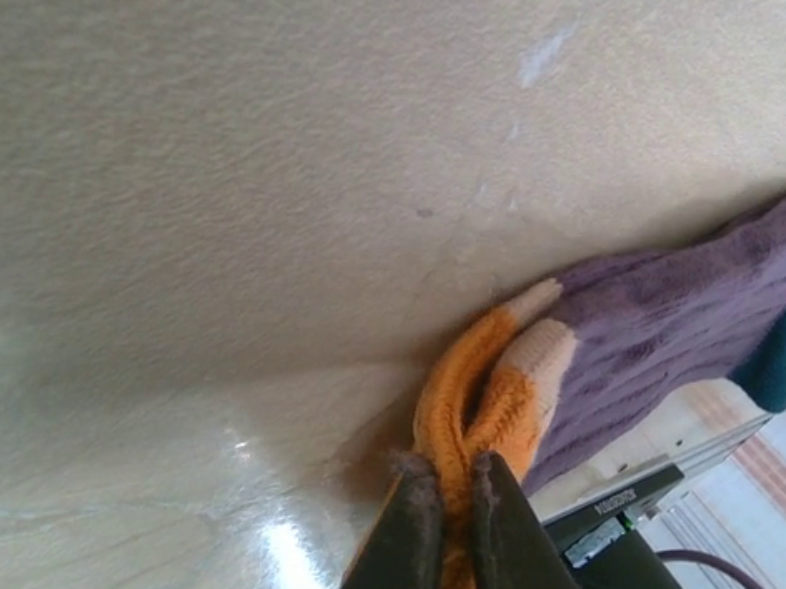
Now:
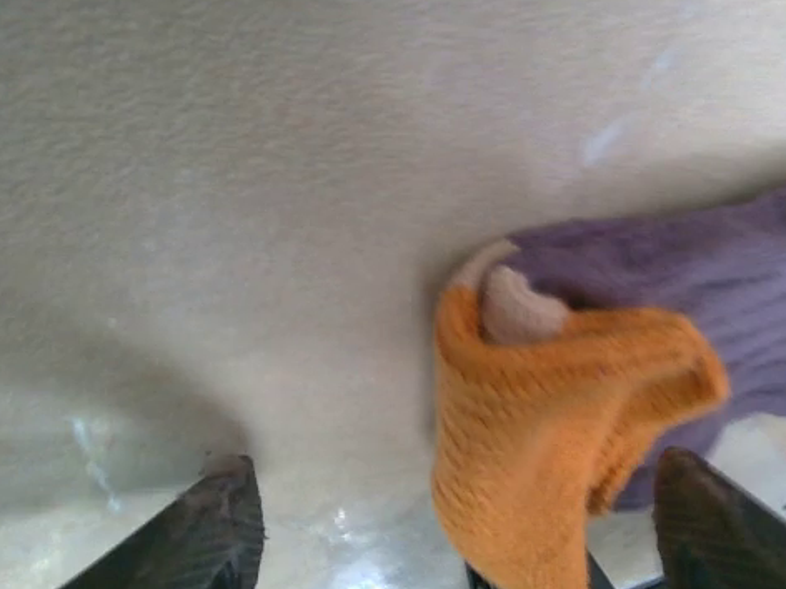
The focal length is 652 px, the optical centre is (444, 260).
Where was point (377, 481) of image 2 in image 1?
[266, 452]
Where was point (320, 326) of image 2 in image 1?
[186, 282]
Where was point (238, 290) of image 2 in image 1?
[66, 237]
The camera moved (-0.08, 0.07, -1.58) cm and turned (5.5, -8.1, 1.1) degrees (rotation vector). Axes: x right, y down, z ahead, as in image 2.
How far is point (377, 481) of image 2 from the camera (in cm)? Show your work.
In image 1: (266, 452)
Lens distortion: small
With the camera's turn undone = (266, 452) rotated by (-5.5, 8.1, -1.1) degrees = (362, 518)
Disparity in y = 518 - 481 = 37 px
Pixels from centre = 518 - 260 = 258 px
Depth = (focal length * move down - pixels from centre * move ahead) / disparity = (652 * 0.07 - 258 * (-1.58)) / 37 = (45.64 - (-407.64)) / 37 = 453.28 / 37 = 12.3 cm
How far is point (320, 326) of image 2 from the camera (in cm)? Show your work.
In image 1: (186, 282)
Lens distortion: small
With the camera's turn undone = (186, 282) rotated by (-5.5, 8.1, -1.1) degrees = (287, 347)
Disparity in x = 287 - 320 = -33 px
Pixels from centre = 287 - 444 = -157 px
Depth = (focal length * move right - pixels from centre * move ahead) / disparity = (652 * (-0.08) - (-157) * (-1.58)) / (-33) = (-52.16 - 248.06) / (-33) = -300.22 / (-33) = 9.1 cm
